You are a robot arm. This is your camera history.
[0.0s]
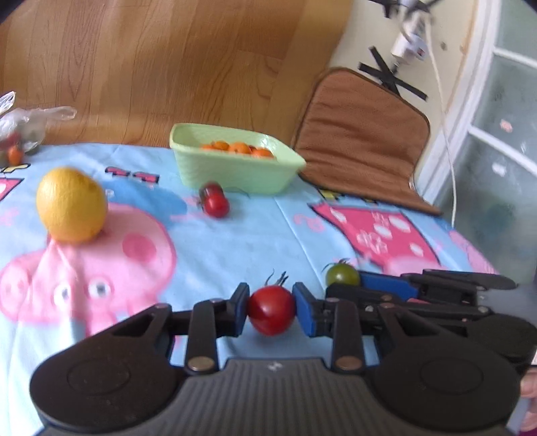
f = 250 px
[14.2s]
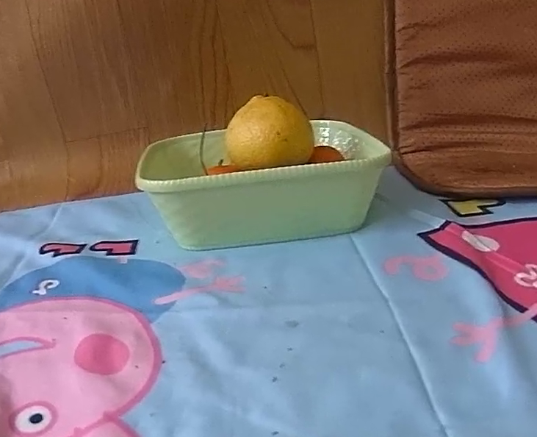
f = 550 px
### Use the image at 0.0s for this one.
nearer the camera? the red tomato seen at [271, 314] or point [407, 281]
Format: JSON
{"estimate": "red tomato seen at [271, 314]"}

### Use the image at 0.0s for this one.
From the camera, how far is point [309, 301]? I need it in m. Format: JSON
{"estimate_m": 0.117}

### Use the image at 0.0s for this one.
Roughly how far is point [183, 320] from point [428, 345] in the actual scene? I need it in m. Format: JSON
{"estimate_m": 0.089}

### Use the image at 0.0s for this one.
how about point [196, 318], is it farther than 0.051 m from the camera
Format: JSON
{"estimate": true}

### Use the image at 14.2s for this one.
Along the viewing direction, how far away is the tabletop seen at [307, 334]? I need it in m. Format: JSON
{"estimate_m": 0.265}

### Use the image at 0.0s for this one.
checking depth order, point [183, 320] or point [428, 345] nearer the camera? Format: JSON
{"estimate": "point [428, 345]"}

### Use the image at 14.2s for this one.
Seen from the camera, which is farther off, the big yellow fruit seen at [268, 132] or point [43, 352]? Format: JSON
{"estimate": "big yellow fruit seen at [268, 132]"}

